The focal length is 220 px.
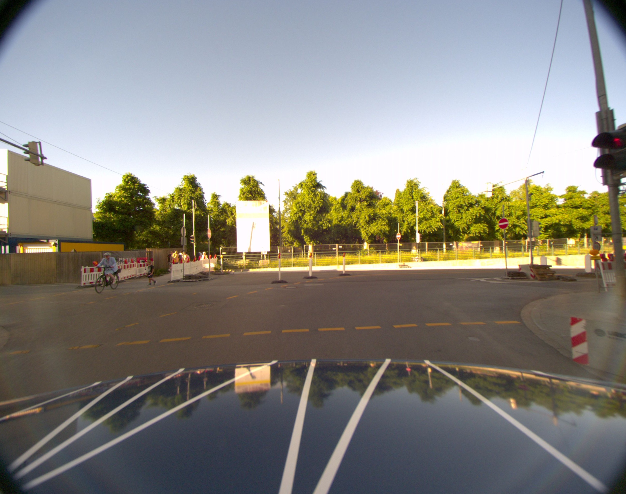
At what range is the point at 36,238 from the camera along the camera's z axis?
16002 mm

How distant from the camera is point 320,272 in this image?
18.3 meters

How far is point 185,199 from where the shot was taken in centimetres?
2375

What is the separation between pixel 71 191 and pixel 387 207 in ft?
119

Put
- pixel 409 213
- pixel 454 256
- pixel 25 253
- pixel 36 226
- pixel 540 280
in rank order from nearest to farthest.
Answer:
1. pixel 540 280
2. pixel 25 253
3. pixel 36 226
4. pixel 454 256
5. pixel 409 213

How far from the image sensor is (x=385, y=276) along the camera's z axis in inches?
602

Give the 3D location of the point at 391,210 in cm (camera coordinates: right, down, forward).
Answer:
(1220, -620, 3490)

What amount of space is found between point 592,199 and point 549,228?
44.8 ft

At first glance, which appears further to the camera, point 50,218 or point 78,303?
point 50,218

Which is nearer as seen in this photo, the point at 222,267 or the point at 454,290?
the point at 454,290

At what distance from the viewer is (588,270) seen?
43.2 feet

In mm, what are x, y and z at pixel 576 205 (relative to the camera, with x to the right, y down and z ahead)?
(39385, -6571, 33064)

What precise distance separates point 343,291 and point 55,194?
2394cm

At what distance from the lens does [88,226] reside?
2005 centimetres

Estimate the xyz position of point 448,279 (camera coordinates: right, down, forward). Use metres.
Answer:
(8.00, 1.79, 13.10)

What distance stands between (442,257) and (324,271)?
462 inches

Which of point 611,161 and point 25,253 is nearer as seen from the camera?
point 611,161

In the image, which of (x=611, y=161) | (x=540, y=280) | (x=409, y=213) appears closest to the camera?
(x=611, y=161)

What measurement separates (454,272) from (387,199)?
65.9 ft

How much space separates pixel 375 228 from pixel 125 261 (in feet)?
74.7

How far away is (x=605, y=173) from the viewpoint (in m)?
2.67

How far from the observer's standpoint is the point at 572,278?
13.2m

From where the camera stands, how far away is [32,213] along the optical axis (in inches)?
620
